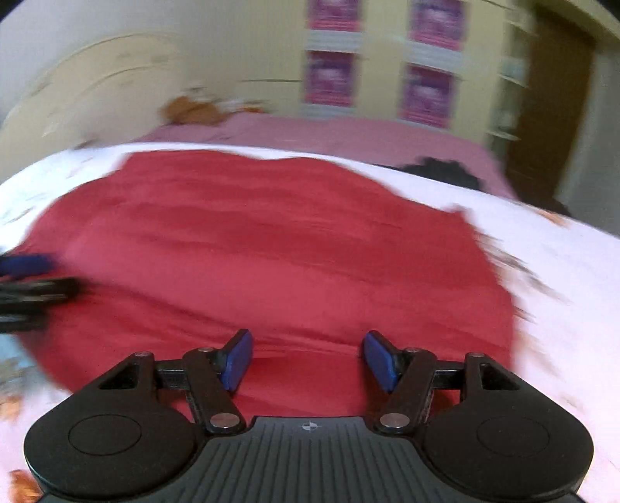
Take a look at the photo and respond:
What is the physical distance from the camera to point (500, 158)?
83.95 inches

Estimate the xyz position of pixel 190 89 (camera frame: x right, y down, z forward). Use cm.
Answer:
(-77.3, -116.5, 148.2)

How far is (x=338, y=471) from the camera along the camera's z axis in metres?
0.049

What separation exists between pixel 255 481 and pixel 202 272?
7.08 inches

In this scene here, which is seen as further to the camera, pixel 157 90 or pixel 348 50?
pixel 348 50

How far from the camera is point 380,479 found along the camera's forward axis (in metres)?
0.047

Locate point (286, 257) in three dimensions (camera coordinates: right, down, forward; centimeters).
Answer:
(-1.9, -1.1, 22.0)

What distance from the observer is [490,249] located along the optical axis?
30.4 cm

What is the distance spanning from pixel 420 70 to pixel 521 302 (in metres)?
2.095

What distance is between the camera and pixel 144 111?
1.227 meters

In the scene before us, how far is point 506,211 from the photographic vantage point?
379 mm

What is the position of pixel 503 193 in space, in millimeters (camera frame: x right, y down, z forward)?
(851, -347, 1055)

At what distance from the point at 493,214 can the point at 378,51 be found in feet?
6.418

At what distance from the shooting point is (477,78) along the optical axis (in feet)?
4.916

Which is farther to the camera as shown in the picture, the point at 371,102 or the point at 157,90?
the point at 371,102

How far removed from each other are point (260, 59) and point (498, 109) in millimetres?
2036

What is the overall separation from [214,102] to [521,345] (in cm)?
191.9

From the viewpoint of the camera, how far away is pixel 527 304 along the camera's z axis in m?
0.240

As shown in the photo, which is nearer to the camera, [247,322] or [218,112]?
[247,322]

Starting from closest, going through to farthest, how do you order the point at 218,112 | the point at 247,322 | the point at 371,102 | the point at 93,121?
the point at 247,322 < the point at 93,121 < the point at 218,112 < the point at 371,102

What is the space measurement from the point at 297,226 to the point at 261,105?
231.8cm

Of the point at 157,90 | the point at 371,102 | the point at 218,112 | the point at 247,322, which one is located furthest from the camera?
the point at 371,102

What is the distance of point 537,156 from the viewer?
1.971m
